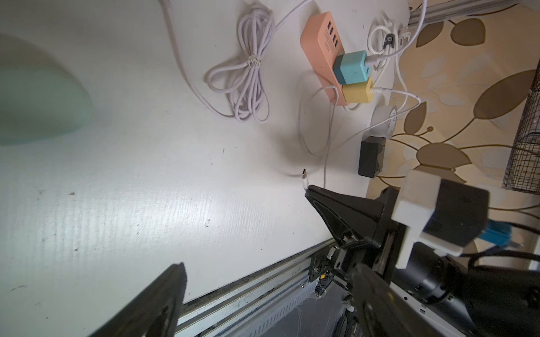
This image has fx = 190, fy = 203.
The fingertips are 14.3 cm off the table.
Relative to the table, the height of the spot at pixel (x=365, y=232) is 14.8 cm.
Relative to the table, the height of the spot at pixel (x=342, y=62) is 4.6 cm.
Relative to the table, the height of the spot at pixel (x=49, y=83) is 2.6 cm.
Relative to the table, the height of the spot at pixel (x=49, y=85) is 2.6 cm.
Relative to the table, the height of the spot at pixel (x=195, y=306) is 0.0 cm.
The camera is 19.8 cm above the table.
